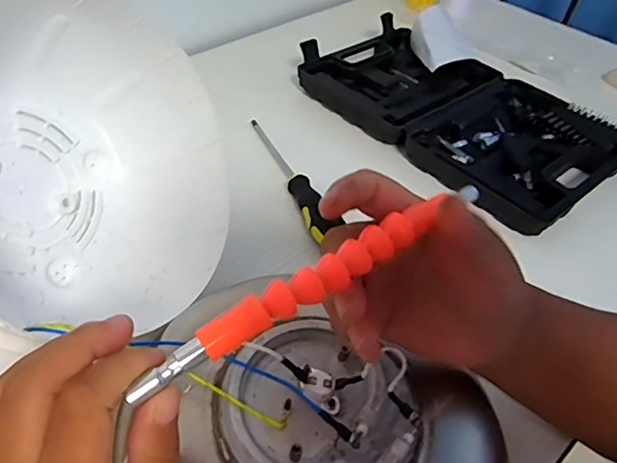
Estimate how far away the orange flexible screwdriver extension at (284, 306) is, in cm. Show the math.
Edges: (130, 388), (441, 207)
Real span: about 14.7 cm
Apparent span = sqrt((441 - 130)^2 + (388 - 207)^2) = 360 px
Focal length: about 510 px
Depth = focal length * real span / apparent span = 510 * 14.7 / 360 = 20.8 cm
